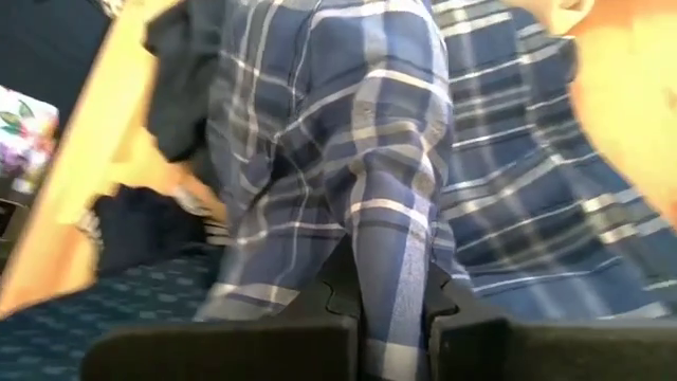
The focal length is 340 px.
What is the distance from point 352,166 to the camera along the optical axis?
0.308 ft

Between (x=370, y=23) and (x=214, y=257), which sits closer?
(x=370, y=23)

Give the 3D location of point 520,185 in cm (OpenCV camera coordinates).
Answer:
(9.8, -0.3, 18.8)

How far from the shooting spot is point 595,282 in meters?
0.164

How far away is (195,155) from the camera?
0.301 m

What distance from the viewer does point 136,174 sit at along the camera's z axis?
1.166ft

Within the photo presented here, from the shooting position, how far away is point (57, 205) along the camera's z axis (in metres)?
0.389

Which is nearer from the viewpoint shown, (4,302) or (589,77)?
(589,77)

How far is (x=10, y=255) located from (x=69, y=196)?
0.304 ft

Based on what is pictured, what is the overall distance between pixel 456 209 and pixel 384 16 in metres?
0.108

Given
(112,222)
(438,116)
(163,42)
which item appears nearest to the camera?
(438,116)

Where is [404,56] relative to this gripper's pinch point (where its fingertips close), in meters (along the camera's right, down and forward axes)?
(0.009, -0.062, 0.001)

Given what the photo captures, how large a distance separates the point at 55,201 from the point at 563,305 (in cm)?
49.5

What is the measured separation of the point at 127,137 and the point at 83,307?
217 millimetres

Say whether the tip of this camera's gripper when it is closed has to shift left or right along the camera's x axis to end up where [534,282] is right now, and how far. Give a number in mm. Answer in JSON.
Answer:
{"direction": "right", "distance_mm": 84}

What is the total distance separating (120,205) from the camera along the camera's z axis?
0.278 metres

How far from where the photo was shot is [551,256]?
176 millimetres

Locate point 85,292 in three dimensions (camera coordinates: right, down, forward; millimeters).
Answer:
(-181, 71, 239)

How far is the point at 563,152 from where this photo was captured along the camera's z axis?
19.5 centimetres

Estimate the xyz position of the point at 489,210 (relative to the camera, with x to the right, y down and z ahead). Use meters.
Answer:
(0.079, 0.010, 0.184)

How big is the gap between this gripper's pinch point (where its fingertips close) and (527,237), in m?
0.111

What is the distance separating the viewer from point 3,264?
0.385 m

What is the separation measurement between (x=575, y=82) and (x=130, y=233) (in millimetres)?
322

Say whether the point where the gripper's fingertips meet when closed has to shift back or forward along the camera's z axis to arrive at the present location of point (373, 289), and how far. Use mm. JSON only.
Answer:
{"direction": "back", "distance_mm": 41}

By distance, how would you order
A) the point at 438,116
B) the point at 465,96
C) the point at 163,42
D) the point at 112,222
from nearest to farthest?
1. the point at 438,116
2. the point at 465,96
3. the point at 112,222
4. the point at 163,42
